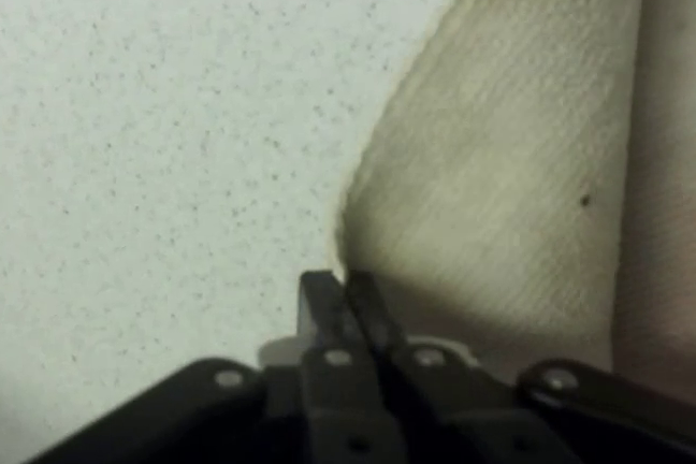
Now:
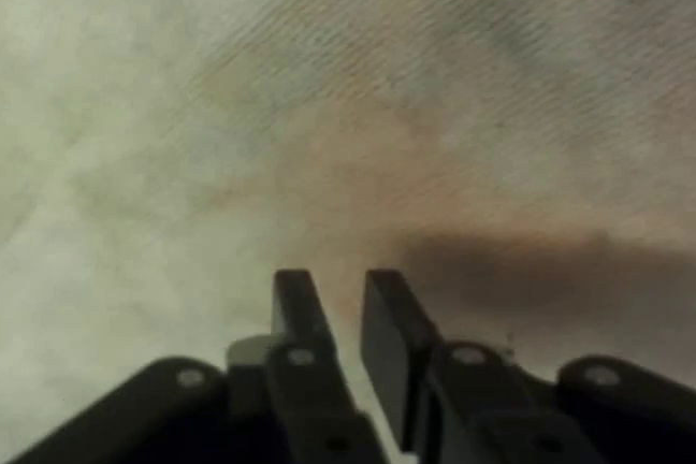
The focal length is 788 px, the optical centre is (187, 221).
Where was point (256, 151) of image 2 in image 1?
hidden
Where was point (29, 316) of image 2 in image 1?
hidden
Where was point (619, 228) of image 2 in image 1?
out of view
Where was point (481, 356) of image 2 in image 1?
on the gripper
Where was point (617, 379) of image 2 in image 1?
on the gripper
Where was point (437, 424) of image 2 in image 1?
on the gripper
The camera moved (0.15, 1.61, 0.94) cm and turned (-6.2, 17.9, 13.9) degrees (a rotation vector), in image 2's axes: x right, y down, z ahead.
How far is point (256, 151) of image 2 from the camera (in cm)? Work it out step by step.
Same point in image 1: hidden, so can't triangulate
Depth by eye ≈ 21.1 cm
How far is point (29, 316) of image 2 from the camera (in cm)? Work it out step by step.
Same point in image 1: hidden, so can't triangulate
Depth by eye ≈ 28.0 cm
